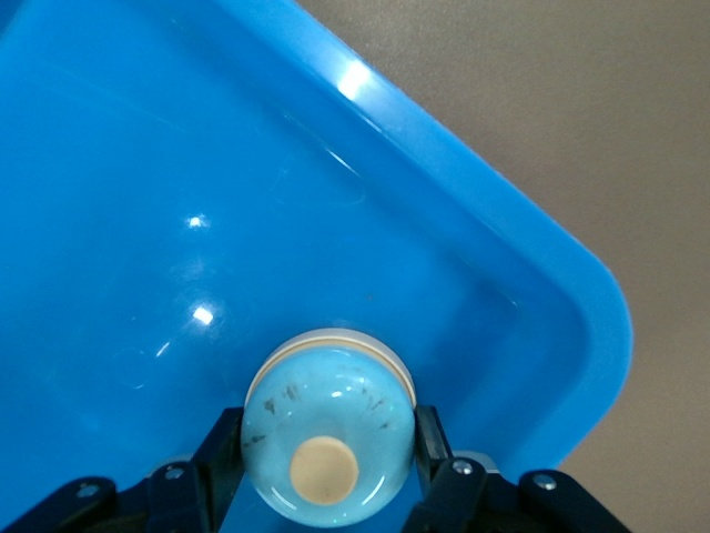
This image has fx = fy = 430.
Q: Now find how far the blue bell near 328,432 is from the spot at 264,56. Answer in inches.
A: 4.6 inches
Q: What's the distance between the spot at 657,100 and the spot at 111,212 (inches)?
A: 8.1 inches
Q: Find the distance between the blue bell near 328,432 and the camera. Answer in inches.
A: 5.0 inches
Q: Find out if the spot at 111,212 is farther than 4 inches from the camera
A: Yes
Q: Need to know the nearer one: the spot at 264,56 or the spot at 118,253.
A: The spot at 264,56
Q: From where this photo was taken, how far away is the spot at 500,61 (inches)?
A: 6.1 inches
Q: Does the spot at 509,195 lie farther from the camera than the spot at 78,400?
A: No
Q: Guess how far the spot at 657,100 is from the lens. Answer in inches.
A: 6.1 inches
